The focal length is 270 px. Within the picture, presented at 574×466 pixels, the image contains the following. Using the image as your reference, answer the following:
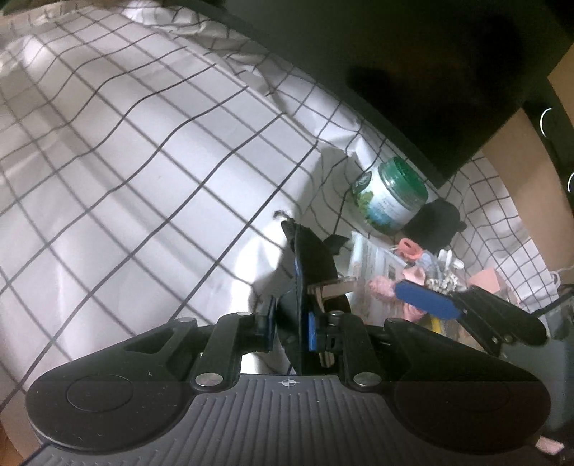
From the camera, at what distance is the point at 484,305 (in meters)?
0.16

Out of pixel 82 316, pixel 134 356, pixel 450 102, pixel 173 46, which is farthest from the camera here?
pixel 450 102

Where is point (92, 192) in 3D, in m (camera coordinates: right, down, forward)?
(-0.142, -0.032, 0.154)

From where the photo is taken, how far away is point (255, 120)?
0.23 m

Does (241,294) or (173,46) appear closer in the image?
(241,294)

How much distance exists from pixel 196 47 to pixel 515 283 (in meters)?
0.78

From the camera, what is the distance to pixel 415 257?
285 millimetres

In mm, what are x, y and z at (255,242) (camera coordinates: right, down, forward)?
(-25, 4, 199)

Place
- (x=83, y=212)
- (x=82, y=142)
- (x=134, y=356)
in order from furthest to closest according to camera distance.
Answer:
(x=82, y=142), (x=83, y=212), (x=134, y=356)

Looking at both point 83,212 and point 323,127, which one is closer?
point 83,212

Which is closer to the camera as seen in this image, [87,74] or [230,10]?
[87,74]

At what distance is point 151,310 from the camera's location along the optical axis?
5.67 inches

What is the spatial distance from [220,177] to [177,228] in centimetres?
5.2

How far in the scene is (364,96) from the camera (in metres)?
0.28

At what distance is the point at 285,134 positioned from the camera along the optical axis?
247 millimetres

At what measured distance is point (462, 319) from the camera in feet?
0.54

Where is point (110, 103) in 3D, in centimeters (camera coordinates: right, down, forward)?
(-15.6, -11.7, 17.4)

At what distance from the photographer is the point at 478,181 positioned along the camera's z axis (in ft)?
1.29

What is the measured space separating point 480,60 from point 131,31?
0.41 metres

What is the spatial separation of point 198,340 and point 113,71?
25.7 centimetres

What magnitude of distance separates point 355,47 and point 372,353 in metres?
0.32

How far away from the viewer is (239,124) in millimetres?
224

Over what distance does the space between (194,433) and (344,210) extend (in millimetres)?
301
